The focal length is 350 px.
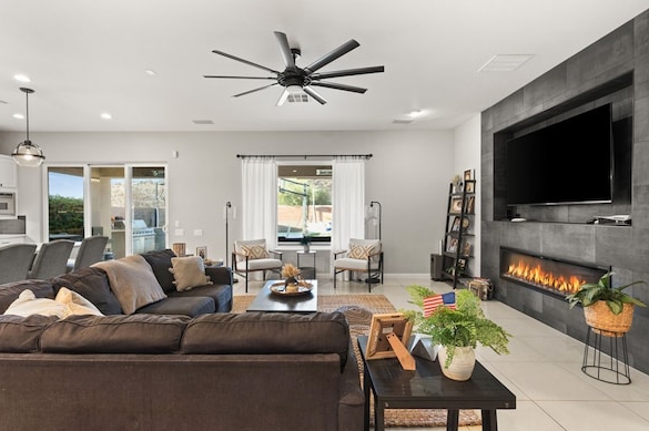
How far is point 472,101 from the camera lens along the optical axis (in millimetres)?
4904

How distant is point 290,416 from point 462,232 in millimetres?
5125

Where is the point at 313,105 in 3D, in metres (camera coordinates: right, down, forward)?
(-0.17, -1.56, 4.94)

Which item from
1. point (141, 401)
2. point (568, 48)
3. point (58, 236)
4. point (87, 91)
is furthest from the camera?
point (58, 236)

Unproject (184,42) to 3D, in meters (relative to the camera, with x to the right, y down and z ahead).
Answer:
(-1.26, -1.56, 3.08)

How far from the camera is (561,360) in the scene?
309 centimetres

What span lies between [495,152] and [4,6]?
5.53m

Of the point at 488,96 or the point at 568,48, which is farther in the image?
the point at 488,96

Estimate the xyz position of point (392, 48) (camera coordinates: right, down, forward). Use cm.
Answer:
(63, -157, 327)

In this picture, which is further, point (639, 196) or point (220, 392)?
point (639, 196)

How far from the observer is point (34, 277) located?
3623 millimetres

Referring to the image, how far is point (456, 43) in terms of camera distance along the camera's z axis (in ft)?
10.5

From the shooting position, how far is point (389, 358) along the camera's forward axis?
1.59m

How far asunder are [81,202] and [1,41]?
4.16 meters

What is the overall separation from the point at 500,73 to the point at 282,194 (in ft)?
13.6

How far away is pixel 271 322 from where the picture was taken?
1.41m

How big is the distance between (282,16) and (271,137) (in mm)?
3891

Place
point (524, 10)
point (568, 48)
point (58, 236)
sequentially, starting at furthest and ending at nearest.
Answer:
point (58, 236), point (568, 48), point (524, 10)

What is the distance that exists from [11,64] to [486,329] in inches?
190

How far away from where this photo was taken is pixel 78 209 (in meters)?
6.49

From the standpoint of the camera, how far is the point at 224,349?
1.35m

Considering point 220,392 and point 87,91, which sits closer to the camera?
point 220,392

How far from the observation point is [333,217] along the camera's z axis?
6459 millimetres
